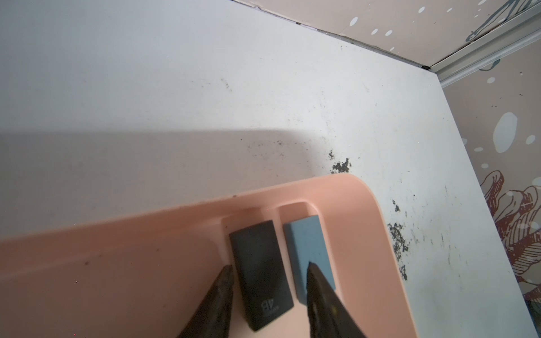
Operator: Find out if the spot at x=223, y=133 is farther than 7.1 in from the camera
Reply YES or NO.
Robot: NO
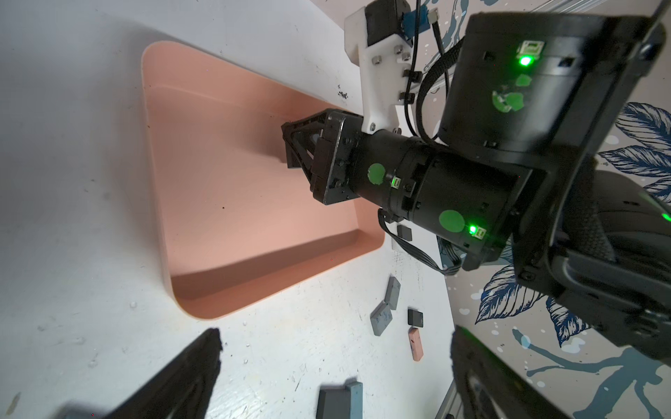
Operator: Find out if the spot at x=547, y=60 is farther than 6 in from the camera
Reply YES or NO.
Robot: NO
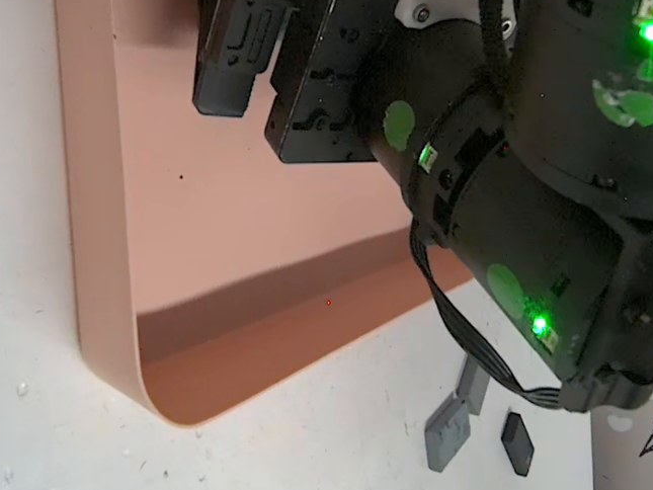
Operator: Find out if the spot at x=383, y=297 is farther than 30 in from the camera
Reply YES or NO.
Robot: NO
